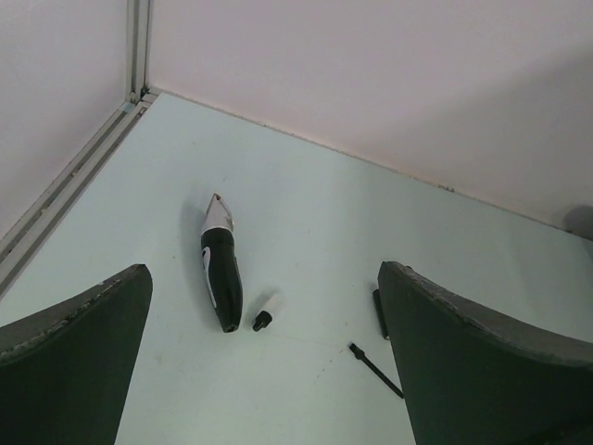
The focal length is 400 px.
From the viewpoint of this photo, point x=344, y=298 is 52.8 centimetres away.
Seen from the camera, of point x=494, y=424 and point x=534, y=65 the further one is point x=534, y=65.
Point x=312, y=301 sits 50.7 centimetres from the camera.
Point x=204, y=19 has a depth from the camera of 63.2 centimetres.
